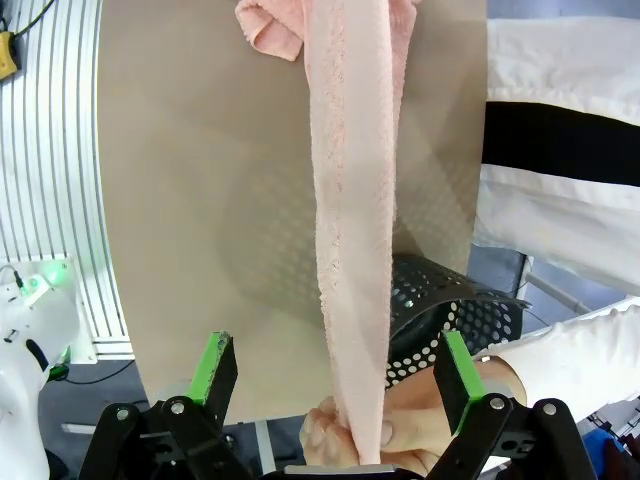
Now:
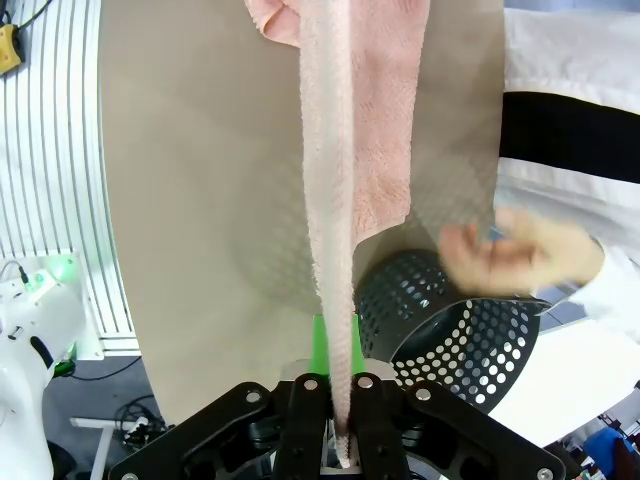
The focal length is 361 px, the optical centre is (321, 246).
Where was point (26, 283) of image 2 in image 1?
[21, 287]
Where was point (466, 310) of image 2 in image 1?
[451, 312]
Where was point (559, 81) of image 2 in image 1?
[543, 90]
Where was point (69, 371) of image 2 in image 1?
[63, 375]
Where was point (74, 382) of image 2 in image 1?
[68, 386]
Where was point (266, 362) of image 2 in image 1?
[256, 364]
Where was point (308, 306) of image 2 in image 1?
[294, 309]
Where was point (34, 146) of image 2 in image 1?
[29, 152]
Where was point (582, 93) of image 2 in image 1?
[566, 101]
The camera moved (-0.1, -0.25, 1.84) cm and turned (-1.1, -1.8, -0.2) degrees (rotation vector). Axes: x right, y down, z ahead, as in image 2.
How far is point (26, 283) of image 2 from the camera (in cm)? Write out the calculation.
In image 1: (21, 287)
Lens distortion: too large to triangulate
Depth ≈ 51.4 cm
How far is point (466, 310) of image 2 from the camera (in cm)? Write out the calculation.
In image 1: (451, 312)
Lens distortion: too large to triangulate
Depth ≈ 57.9 cm
